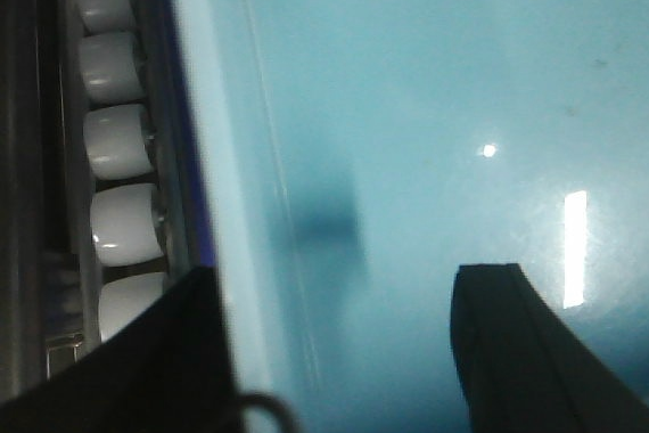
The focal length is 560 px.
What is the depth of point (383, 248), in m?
0.205
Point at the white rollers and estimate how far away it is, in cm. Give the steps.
Location: (118, 140)
Edges: (111, 108), (122, 178)
Size in pixels = sqrt((122 - 111)^2 + (178 - 108)^2) = 71 px
Actual size: about 3.3 cm
Depth = focal length * actual size / size in pixels = 560 * 3.3 / 71 = 26.0 cm
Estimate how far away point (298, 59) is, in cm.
21.3
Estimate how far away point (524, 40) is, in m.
0.202
